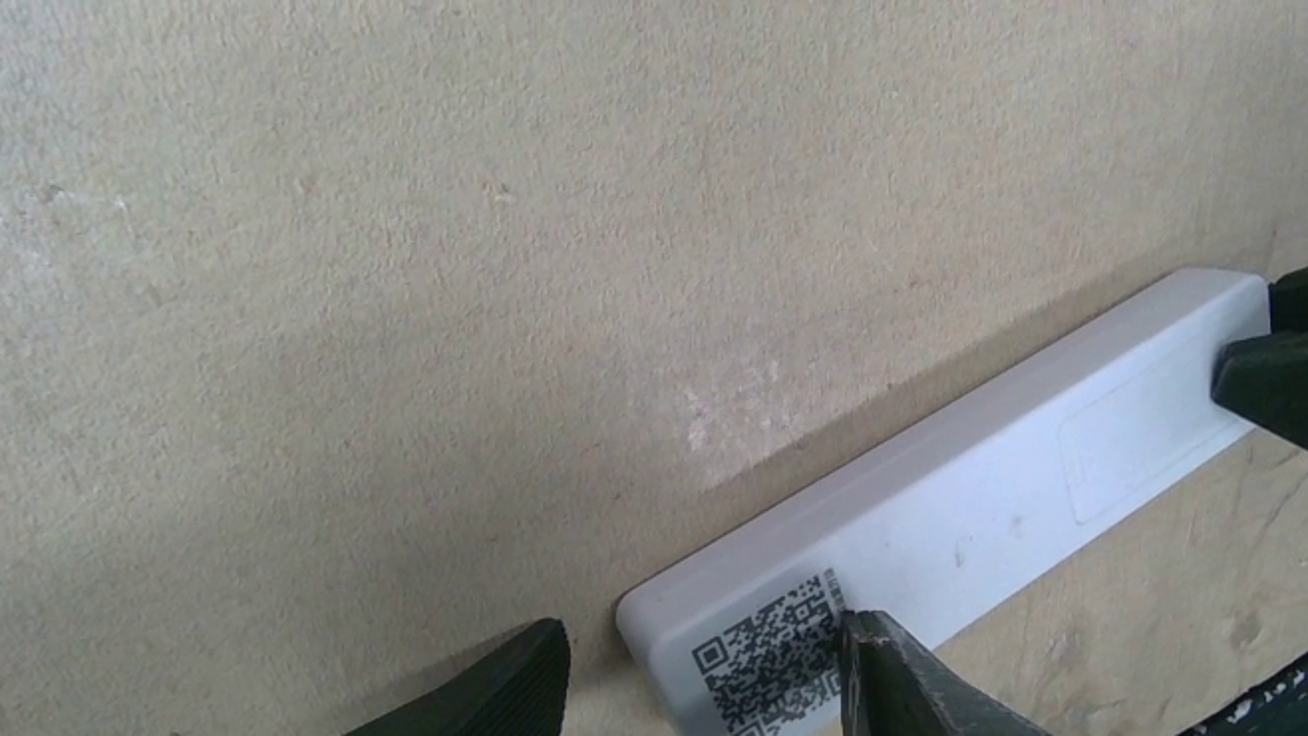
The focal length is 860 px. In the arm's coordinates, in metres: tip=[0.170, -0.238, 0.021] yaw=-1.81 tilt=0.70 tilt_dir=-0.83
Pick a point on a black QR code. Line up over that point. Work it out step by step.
Black QR code: pixel (766, 661)
Spot straight below the gripper: (712, 625)
Gap right in the image ~ 0.006 m
Gap up in the image ~ -0.005 m
Image right, in the arm's axes = (cos(yaw), sin(yaw)) = (cos(-1.81), sin(-1.81)) = (-0.237, -0.972)
Image up, in the arm's axes = (-sin(yaw), cos(yaw)) = (0.972, -0.237)
Move = gap right * image right + gap up * image up = 0.006 * (-0.237, -0.972) + (-0.005) * (0.972, -0.237) = (-0.006, -0.005) m
New position = tip + move = (0.170, -0.238) + (-0.006, -0.005) = (0.164, -0.243) m
Distance to move = sqrt((-0.006)**2 + (-0.005)**2) = 0.008 m
Lined up already (within 0.02 m)? 0.008 < 0.02, so yes
